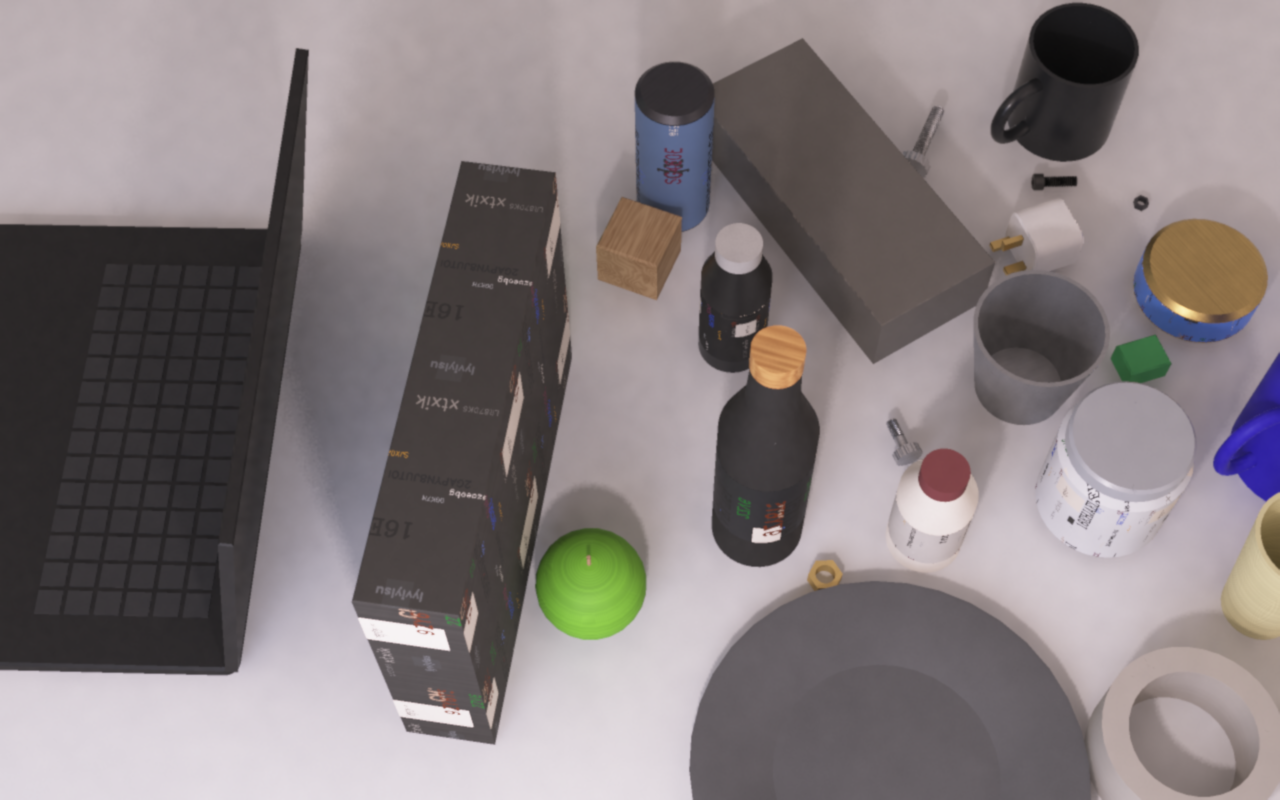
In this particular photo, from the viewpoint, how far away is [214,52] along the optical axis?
1323 mm

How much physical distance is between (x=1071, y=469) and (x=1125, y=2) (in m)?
0.463

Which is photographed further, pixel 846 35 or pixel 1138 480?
pixel 846 35

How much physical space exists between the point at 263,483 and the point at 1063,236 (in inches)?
22.34

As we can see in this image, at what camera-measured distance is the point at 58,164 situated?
4.179ft

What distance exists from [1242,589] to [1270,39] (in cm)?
48.9

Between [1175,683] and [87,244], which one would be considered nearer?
[1175,683]

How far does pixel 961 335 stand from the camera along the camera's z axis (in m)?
1.197

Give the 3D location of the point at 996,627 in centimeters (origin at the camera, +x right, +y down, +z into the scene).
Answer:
(22.3, 14.2, 107.7)

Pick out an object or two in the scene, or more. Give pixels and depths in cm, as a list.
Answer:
- can [674, 140]: 113.9 cm
- bottle [765, 455]: 98.5 cm

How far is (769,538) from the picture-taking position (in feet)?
3.530

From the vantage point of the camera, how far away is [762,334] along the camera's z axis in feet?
3.056

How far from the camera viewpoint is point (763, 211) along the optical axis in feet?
4.028

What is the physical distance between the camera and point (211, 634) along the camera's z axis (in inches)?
42.72

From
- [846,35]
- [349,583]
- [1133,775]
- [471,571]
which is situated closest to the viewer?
[471,571]

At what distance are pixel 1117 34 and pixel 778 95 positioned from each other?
246 mm

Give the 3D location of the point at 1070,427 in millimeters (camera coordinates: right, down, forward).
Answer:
(264, 17, 1055)

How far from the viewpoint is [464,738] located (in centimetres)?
105.9
